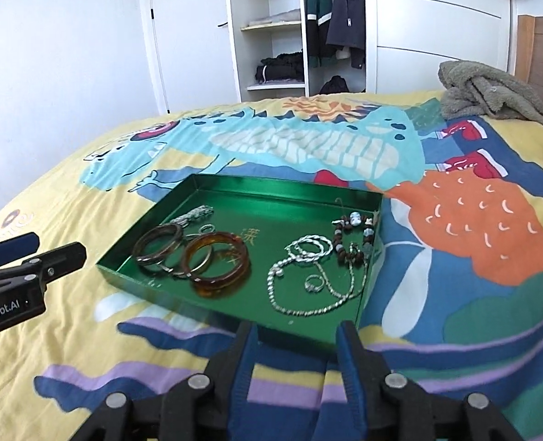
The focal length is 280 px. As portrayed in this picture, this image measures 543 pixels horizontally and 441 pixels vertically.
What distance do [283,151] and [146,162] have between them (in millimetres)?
330

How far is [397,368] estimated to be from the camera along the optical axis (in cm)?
17.4

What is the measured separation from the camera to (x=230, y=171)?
489 mm

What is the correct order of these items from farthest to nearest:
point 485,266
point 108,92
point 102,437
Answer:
1. point 108,92
2. point 485,266
3. point 102,437

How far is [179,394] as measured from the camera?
64 millimetres

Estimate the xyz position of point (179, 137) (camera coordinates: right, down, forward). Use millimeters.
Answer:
(-256, -235, 734)

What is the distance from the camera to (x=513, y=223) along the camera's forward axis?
0.227m

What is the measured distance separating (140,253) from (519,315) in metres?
0.422

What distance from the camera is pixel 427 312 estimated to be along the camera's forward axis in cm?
20.6

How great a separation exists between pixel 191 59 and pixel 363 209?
2255mm

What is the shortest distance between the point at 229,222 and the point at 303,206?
3.96 inches

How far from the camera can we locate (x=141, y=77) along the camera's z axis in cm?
209.7

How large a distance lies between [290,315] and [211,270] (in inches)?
4.23

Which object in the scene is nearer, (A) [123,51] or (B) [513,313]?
(B) [513,313]

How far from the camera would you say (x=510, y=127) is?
15.84 inches

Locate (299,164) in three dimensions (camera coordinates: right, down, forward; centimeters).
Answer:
(4.5, -9.4, 46.5)

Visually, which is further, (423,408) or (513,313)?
(513,313)

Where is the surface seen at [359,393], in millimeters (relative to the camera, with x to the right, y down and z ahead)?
(25, 49, 67)

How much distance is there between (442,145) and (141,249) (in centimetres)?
56.0

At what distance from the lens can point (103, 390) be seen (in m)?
0.190

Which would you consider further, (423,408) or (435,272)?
(435,272)

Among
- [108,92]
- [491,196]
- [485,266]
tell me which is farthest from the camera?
[108,92]

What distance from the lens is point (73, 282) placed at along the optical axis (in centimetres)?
31.6
